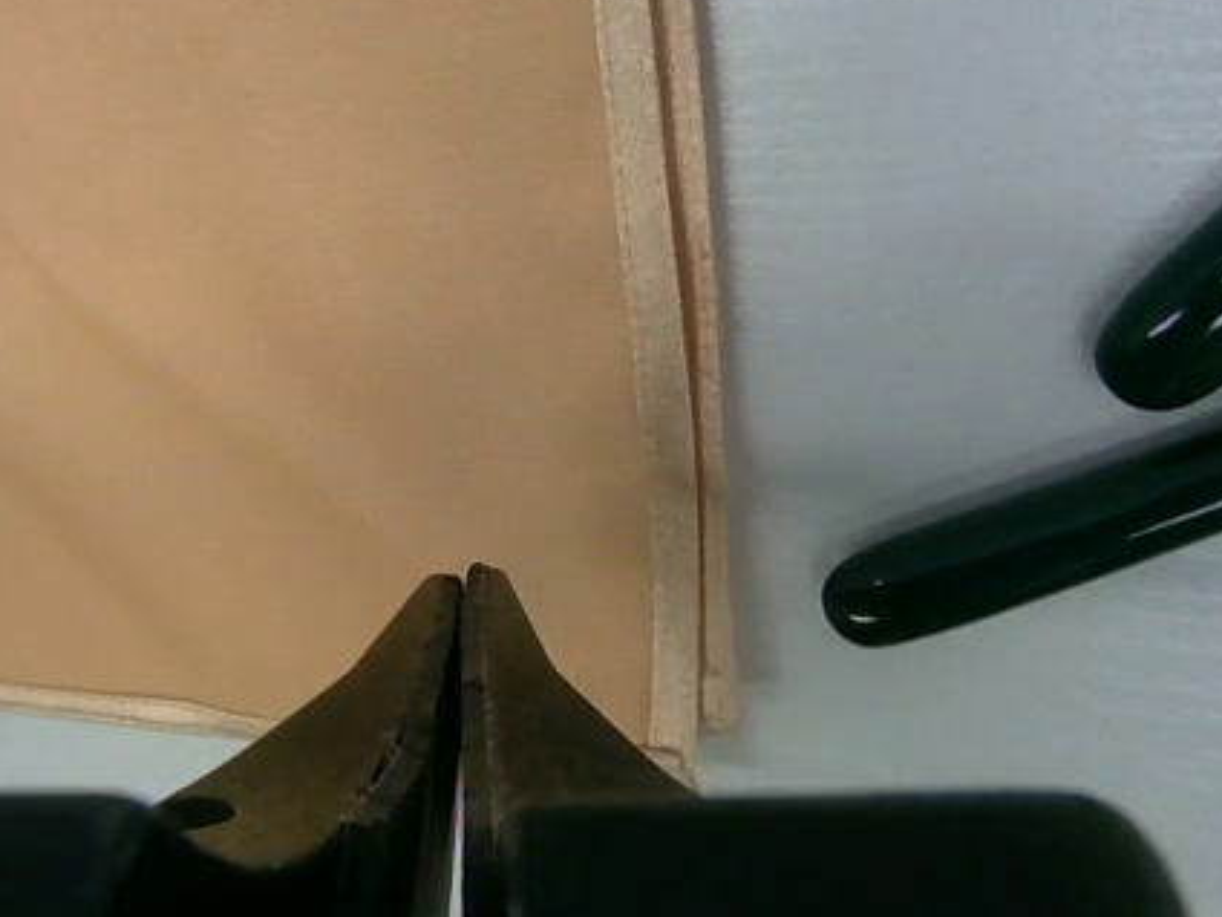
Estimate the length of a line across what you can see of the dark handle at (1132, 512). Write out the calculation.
Real size ≈ 1.2 cm
Edge pixels: (1114, 463), (1149, 558)
Size in pixels = √((1149 − 1114)² + (558 − 463)²) = 101 px
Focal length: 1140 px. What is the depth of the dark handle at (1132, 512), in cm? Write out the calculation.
Depth = focal length × real size / size in pixels = 1140 × 1.2 / 101 = 13.5 cm
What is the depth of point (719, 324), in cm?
16.1
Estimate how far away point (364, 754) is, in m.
0.087
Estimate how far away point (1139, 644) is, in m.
0.155
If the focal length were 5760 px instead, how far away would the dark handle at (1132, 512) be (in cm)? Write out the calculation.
Depth = focal length × real size / size in pixels = 5760 × 1.2 / 101 = 68.4 cm
